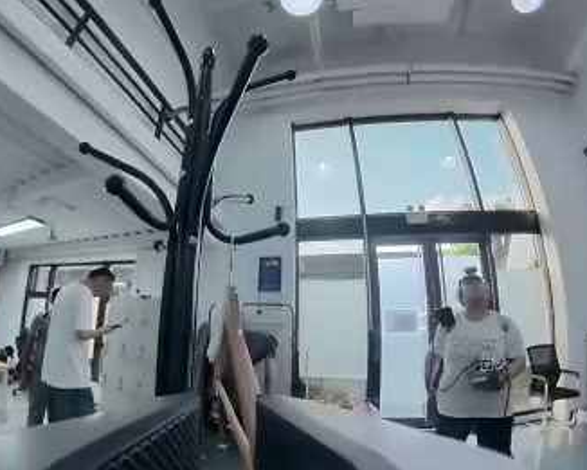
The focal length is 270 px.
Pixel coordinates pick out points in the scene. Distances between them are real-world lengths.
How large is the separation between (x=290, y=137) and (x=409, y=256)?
2.354 m

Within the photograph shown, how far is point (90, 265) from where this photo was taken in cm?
373.4

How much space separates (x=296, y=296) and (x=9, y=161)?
343.8 cm

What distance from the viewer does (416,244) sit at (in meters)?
3.503

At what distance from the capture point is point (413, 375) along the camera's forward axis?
298.9cm

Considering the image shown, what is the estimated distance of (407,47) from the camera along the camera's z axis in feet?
12.665

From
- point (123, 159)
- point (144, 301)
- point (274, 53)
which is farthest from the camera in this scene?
point (274, 53)

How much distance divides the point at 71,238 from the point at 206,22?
415.4 centimetres

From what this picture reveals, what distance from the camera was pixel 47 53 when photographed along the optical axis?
3.329 feet

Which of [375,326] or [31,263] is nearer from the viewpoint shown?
[375,326]

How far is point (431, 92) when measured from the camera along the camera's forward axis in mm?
3847

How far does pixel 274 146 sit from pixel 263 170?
429mm

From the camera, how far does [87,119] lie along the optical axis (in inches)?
56.73

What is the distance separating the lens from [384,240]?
3544 millimetres

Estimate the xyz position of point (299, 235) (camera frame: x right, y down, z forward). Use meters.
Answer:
(0.087, -0.002, 3.678)

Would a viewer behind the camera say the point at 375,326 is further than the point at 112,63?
Yes

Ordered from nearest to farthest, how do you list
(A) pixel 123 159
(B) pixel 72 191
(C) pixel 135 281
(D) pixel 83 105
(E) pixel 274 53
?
(D) pixel 83 105
(A) pixel 123 159
(B) pixel 72 191
(C) pixel 135 281
(E) pixel 274 53

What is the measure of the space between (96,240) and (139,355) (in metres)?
2.252

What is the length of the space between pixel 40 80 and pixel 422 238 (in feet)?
13.284

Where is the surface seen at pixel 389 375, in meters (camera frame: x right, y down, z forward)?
(1.208, 1.639, 3.016)

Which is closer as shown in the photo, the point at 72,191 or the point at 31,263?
the point at 72,191

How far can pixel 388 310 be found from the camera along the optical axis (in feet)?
10.763

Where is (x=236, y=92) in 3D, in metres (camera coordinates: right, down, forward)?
(-0.067, -0.184, 0.328)
